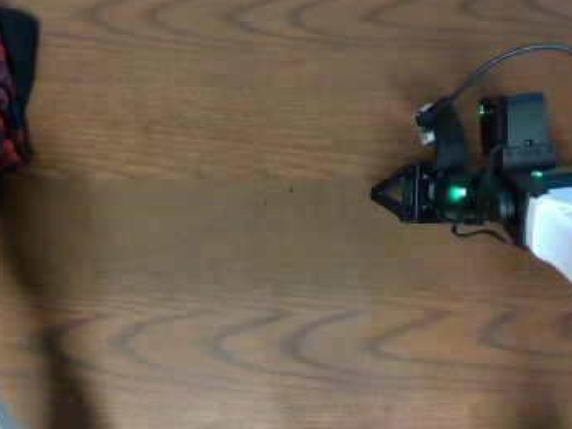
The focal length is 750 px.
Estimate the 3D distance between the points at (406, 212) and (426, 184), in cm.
3.6
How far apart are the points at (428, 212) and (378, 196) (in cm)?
9.5
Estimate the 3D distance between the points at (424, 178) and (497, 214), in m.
0.122
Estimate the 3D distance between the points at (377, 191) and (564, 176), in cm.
25.7
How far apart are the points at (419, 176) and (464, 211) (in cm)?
5.8
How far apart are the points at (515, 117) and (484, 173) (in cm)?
8.1
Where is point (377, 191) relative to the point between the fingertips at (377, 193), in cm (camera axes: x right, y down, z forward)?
-0.1, -0.2, -0.8
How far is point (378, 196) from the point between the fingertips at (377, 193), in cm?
1.2
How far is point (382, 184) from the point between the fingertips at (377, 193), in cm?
1.8
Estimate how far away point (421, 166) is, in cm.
78.4
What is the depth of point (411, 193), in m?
0.821
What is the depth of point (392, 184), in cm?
86.1
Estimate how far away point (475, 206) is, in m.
0.767
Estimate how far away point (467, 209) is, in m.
0.770
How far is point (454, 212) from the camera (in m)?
0.786
